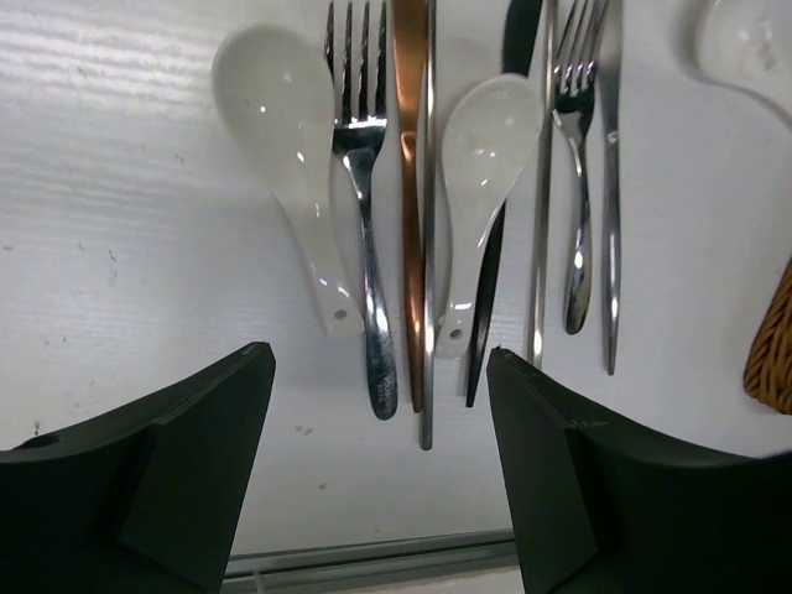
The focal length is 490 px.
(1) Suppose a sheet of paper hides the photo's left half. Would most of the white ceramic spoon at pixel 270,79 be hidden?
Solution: yes
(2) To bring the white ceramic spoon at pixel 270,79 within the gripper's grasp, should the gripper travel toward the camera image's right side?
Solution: no
